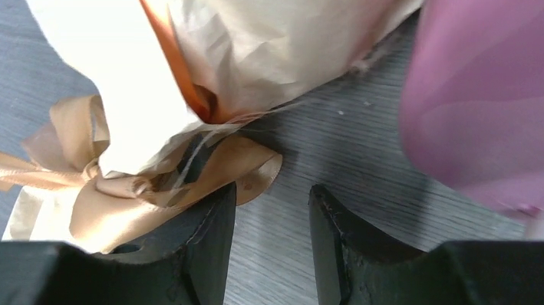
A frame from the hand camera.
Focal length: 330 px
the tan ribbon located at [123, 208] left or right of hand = left
